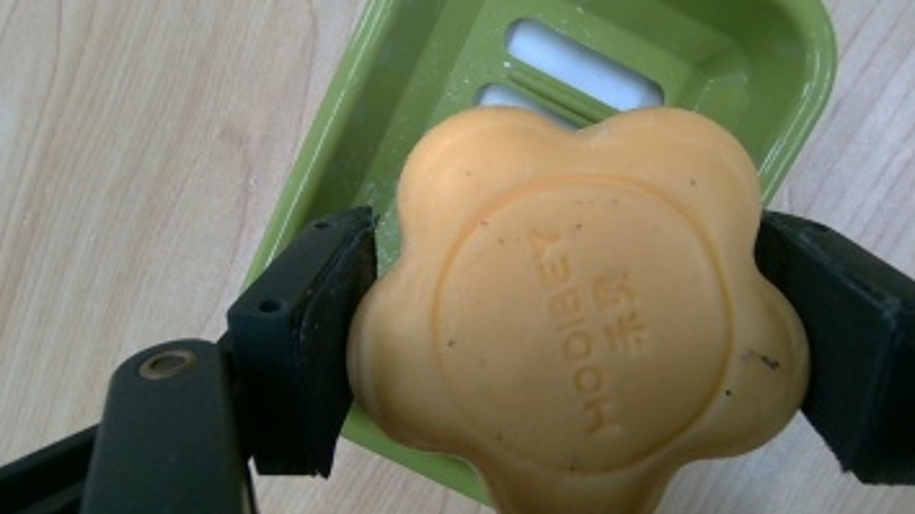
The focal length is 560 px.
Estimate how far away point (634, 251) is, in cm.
6.4
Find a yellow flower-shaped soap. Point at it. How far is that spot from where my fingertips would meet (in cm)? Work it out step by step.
Where the fingertips would meet: at (554, 247), depth ~ 11.2 cm
Yellow flower-shaped soap: at (577, 347), depth ~ 6.4 cm
Forward = object depth - fingertip depth = 6.4 - 11.2 = -4.8 cm
Right of the fingertips ~ -0.2 cm
Down from the fingertips ~ 1.1 cm
Distance = sqrt(forward**2 + right**2 + down**2) = sqrt((-4.8)**2 + (-0.2)**2 + 1.1**2) = 4.9 cm
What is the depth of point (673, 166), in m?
0.068
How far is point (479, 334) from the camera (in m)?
0.064
